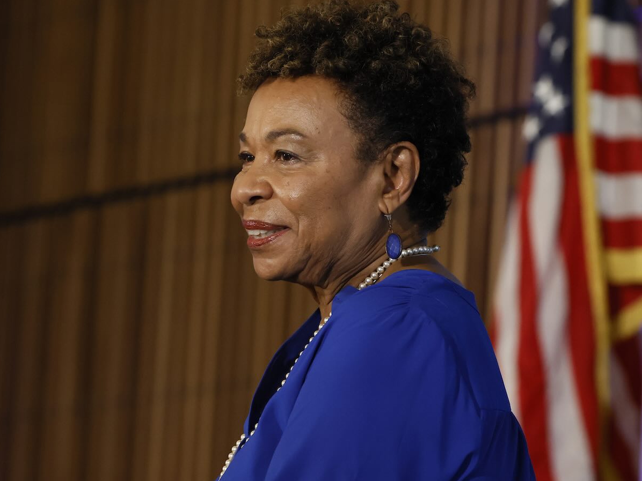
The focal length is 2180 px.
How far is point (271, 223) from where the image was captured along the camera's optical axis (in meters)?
3.55

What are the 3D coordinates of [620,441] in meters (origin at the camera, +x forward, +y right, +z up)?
(6.28, 0.86, -0.58)

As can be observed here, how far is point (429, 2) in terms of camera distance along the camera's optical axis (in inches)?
321

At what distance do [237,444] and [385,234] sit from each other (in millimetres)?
422

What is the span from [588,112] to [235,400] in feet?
8.99

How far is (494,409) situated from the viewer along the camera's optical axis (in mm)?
2942

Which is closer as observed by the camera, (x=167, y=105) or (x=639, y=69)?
(x=639, y=69)

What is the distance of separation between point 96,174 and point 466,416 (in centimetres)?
758

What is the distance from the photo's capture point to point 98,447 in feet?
32.0

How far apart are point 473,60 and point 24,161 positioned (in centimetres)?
365

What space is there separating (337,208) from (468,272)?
4078 millimetres

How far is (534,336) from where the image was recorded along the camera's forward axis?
6430 mm

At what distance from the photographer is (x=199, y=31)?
9698 millimetres

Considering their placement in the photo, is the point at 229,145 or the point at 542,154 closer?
the point at 542,154

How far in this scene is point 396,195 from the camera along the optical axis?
11.5 ft

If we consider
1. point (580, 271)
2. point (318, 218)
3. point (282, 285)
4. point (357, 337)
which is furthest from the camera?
point (282, 285)

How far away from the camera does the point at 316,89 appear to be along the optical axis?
347 centimetres

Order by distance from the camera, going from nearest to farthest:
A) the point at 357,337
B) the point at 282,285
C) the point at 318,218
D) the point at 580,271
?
the point at 357,337, the point at 318,218, the point at 580,271, the point at 282,285

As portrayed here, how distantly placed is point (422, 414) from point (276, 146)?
2.79 ft

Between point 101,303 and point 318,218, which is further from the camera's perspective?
point 101,303

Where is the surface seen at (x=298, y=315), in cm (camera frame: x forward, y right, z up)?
(858, -9, -30)

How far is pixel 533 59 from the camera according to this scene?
24.5 ft

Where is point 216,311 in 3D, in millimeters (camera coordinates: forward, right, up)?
(9167, -441, -298)
